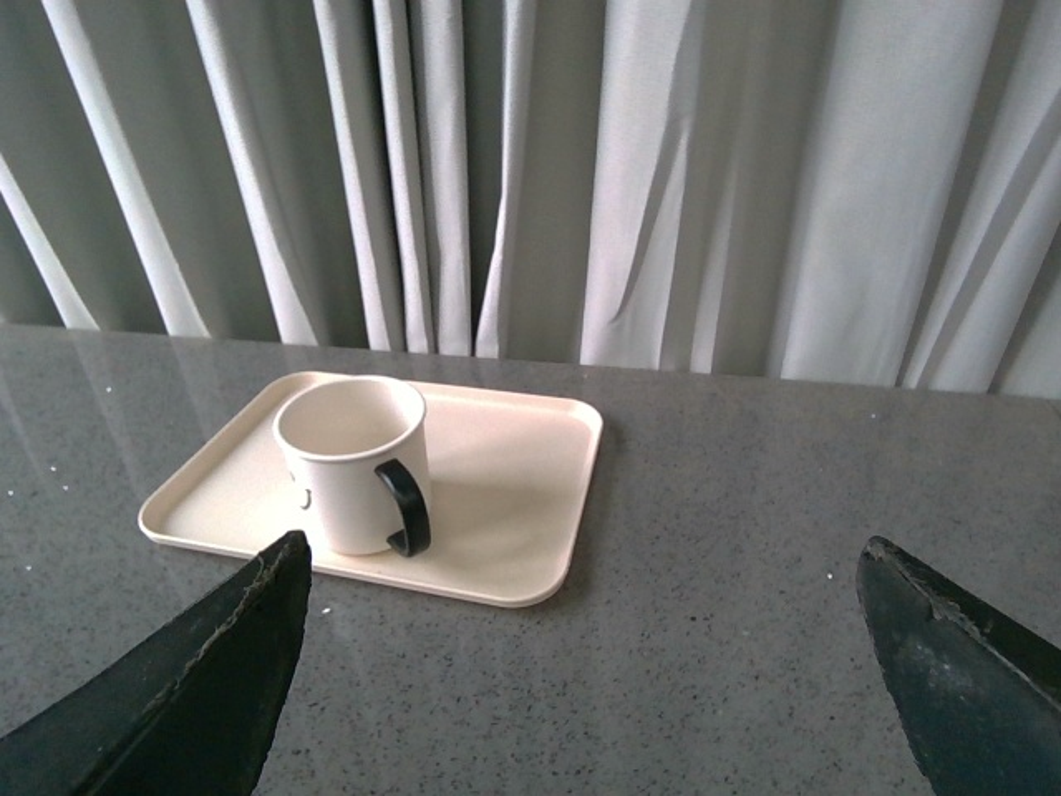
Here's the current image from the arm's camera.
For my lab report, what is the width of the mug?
8.1 cm
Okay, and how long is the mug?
11.8 cm
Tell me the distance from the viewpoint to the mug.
45.7 cm
